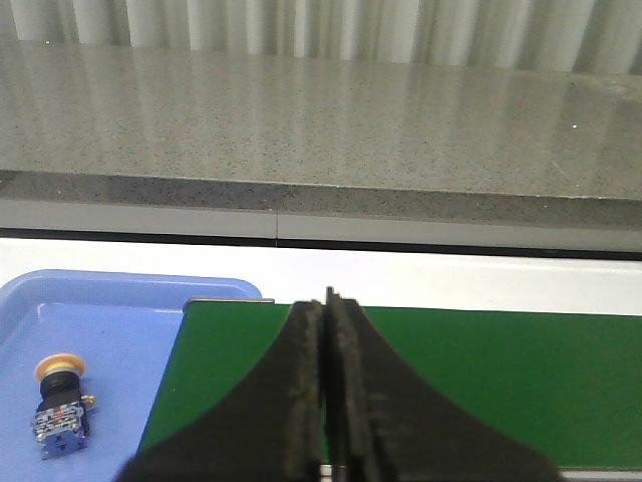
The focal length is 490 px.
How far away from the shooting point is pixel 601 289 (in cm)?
59.1

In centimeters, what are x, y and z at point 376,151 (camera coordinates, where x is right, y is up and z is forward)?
(7.6, 9.4, 68.5)

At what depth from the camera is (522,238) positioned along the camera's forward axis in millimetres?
639

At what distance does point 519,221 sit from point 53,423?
0.534m

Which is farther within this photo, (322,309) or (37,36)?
(37,36)

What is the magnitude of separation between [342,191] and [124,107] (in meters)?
0.402

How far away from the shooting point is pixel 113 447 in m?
0.393

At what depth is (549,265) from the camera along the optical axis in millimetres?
632

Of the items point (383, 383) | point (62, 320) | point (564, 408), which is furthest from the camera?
point (62, 320)

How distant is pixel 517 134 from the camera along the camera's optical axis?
758 millimetres

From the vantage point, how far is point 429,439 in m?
0.062

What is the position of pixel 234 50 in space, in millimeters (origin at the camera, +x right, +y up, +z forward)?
(-190, 365, 1074)

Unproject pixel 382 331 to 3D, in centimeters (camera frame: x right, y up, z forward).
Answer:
(5.3, -9.8, 42.6)

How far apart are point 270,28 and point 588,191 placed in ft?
2.359

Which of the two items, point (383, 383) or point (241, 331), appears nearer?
point (383, 383)

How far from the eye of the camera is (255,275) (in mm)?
589

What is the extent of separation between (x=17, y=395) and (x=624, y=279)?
0.664 m

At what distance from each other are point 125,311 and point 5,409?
0.447 feet

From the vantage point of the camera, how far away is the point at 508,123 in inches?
31.45

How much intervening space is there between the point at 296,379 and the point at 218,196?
0.536m

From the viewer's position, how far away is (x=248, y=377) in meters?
0.084

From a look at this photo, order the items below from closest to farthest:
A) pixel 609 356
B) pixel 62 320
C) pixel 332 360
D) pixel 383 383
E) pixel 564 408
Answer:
pixel 383 383 → pixel 332 360 → pixel 564 408 → pixel 609 356 → pixel 62 320

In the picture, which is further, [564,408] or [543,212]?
[543,212]
